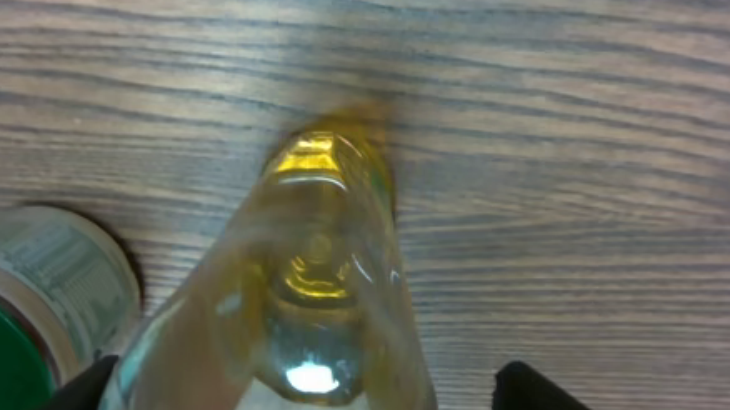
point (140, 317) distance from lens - 8 inches
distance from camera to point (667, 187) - 7 inches
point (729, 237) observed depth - 7 inches
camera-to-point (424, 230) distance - 7 inches
